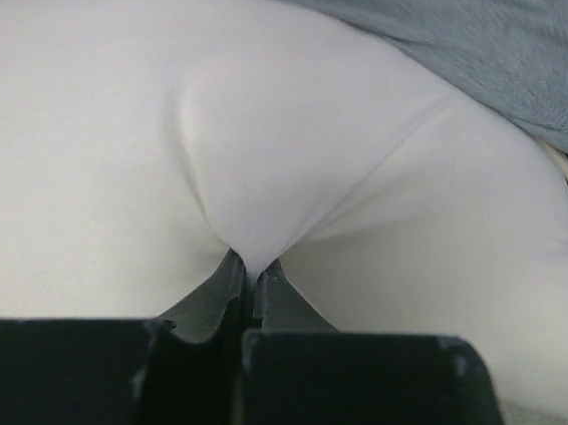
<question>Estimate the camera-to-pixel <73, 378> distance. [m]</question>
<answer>0.031 meters</answer>
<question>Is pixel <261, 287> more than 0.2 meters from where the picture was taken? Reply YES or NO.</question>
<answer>NO</answer>
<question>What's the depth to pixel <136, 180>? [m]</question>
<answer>0.181 meters</answer>
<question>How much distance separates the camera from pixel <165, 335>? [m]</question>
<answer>0.040 meters</answer>
